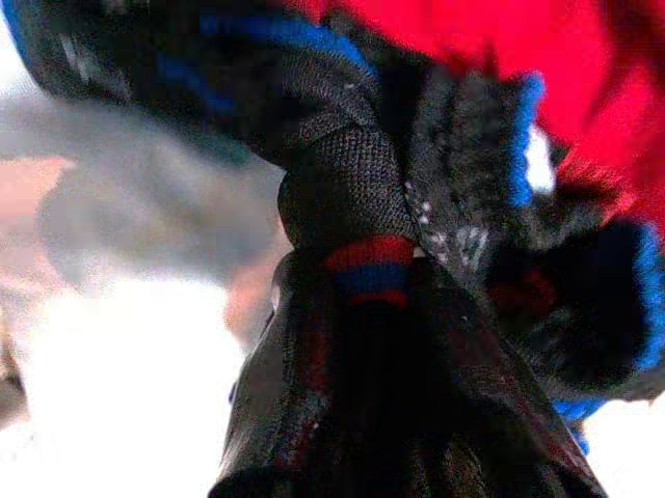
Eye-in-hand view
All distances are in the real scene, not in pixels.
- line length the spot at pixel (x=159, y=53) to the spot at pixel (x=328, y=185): 5.7 cm
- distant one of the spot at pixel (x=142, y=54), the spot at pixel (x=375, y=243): The spot at pixel (x=142, y=54)
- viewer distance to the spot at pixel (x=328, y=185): 8.4 cm
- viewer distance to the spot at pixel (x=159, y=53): 10.2 cm
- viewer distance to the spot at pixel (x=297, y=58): 8.3 cm
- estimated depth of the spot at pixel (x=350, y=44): 8.6 cm
